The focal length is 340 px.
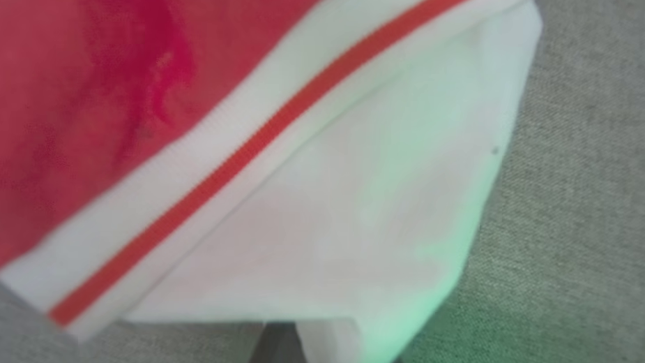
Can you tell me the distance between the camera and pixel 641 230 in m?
0.10

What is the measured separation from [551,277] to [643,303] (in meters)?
0.03

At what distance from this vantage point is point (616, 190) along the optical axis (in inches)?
4.07

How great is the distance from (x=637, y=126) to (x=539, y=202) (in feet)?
0.14

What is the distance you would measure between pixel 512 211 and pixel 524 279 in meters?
0.02

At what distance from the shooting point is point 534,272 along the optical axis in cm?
9.9

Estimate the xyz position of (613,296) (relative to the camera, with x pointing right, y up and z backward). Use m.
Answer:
(0.084, -0.033, -0.097)

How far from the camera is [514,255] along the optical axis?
0.330ft

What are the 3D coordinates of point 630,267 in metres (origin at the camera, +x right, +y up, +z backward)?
(0.090, -0.025, -0.098)

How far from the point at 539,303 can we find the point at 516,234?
2.0cm

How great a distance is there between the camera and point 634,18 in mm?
117

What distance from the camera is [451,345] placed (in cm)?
9.6

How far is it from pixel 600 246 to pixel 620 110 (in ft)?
0.15

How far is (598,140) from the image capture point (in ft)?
0.35

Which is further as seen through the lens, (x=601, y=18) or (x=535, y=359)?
(x=601, y=18)

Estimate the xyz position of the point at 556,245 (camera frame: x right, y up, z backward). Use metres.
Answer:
(0.069, -0.019, -0.101)

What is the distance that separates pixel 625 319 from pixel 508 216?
42 millimetres

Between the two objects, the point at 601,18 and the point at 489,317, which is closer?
the point at 489,317

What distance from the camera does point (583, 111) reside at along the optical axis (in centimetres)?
10.9

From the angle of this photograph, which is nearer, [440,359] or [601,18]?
[440,359]

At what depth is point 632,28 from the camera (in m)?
0.12
